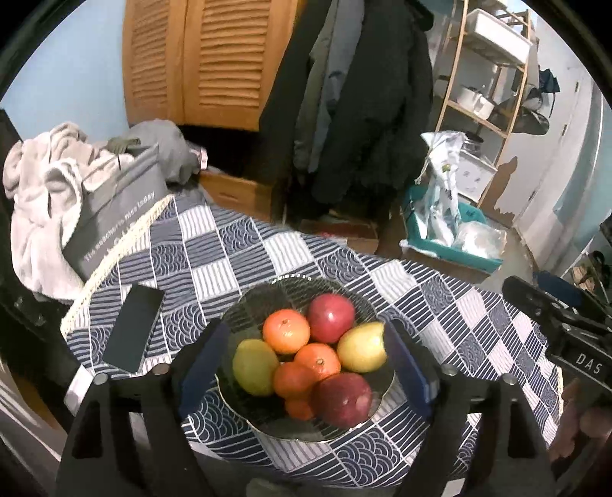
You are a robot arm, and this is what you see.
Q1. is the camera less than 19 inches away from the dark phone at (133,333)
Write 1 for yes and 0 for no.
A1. 1

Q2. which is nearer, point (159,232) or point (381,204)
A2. point (159,232)

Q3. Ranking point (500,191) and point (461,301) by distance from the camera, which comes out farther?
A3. point (500,191)

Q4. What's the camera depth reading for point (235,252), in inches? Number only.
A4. 16.9

